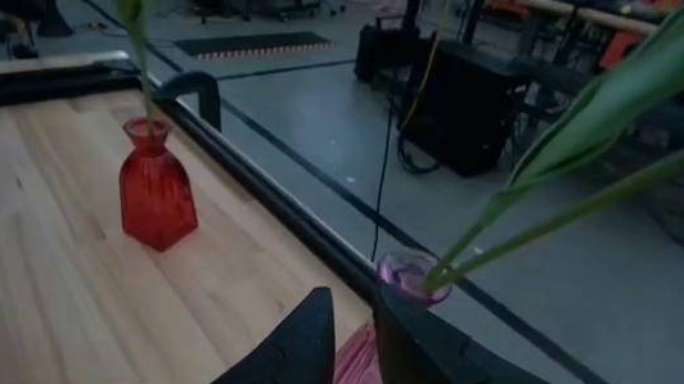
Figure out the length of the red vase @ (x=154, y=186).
Somewhere around 109 mm.
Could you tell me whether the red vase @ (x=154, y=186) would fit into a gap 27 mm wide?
no
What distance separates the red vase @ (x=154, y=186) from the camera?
Looks like 355 mm.
